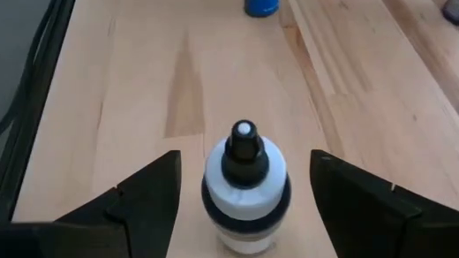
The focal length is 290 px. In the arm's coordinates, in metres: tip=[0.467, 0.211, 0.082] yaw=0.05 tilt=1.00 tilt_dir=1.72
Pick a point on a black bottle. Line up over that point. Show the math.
Black bottle: at (245, 184)
Where the gripper would land: (250, 160)
Gap right in the image ≈ -0.002 m
Gap up in the image ≈ -0.014 m
Image right, in the arm's axes = (cos(yaw), sin(yaw)) = (cos(0.05), sin(0.05)) = (0.999, 0.050)
Image up, in the arm's axes = (-sin(yaw), cos(yaw)) = (-0.050, 0.999)
Move = gap right × image right + gap up × image up = -0.002 × (0.999, 0.050) + (-0.014) × (-0.050, 0.999) = (-0.001, -0.014) m
Goal = tip + move = (0.467, 0.211) + (-0.001, -0.014) = (0.466, 0.197) m
Distance to move = √((-0.001)² + (-0.014)²) = 0.014 m
Already lined up (within 0.02 m)? 0.014 < 0.02, so yes
